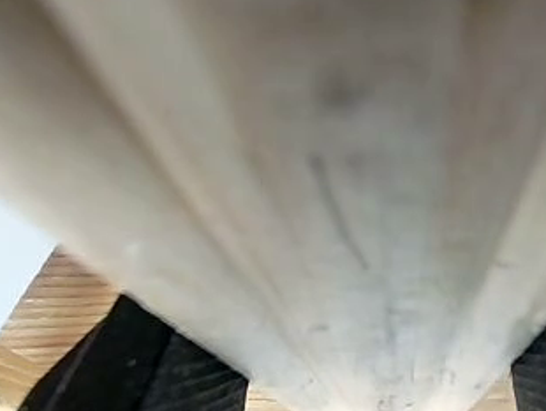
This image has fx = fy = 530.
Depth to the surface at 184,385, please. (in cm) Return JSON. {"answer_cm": 7}
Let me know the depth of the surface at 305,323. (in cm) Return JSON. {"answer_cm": 7}
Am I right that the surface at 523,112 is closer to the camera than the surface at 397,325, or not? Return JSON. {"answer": true}
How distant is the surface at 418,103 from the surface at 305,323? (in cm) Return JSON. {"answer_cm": 3}
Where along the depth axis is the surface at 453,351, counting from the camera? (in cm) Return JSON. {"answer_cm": 7}
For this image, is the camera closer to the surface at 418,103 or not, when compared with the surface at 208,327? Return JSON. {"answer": true}
